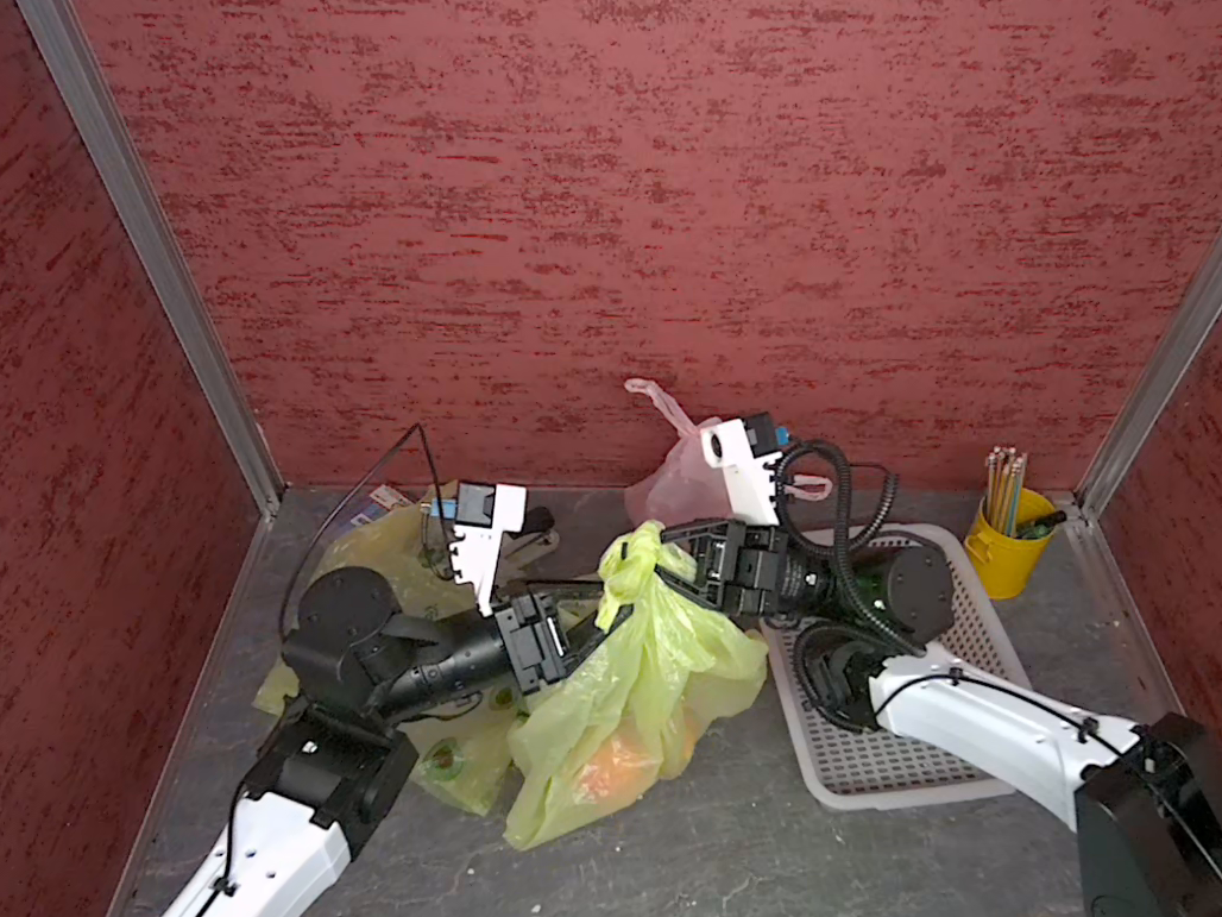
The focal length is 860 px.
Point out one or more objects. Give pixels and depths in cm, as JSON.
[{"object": "colored pencils bundle", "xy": [1006, 466], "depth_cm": 102.4}, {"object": "yellow pencil cup", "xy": [1011, 566], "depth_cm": 107.1}]
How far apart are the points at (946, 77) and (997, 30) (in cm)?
5.5
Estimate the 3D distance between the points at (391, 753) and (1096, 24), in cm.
89.1
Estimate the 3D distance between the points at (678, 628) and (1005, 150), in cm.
65.7
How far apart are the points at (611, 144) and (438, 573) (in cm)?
53.1
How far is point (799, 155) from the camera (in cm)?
89.0
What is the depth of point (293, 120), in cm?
86.7
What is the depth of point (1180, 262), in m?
0.99
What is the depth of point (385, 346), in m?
1.08
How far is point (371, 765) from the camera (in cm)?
53.3
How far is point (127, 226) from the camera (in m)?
0.93
